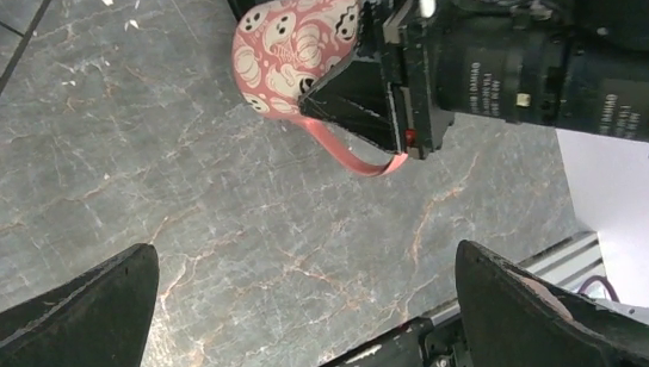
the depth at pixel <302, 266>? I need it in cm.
Somewhere near 48.4 centimetres.
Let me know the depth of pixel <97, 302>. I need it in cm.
About 10.4 centimetres.
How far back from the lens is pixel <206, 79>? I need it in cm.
Roughly 44.9 centimetres from the viewpoint.
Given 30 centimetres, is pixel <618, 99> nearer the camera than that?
Yes
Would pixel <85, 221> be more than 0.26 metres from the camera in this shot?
Yes
